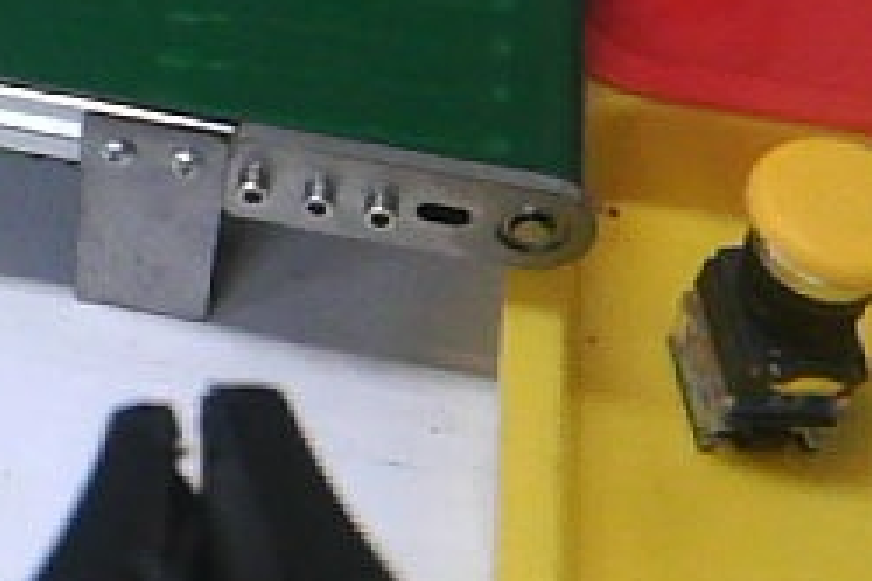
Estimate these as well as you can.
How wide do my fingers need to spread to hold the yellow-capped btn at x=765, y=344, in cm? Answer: 3.7 centimeters
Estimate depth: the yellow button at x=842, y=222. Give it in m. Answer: 0.356 meters
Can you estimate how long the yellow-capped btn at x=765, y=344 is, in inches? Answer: 3.0 inches
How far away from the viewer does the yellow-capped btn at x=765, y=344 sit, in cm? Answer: 38.0 centimeters
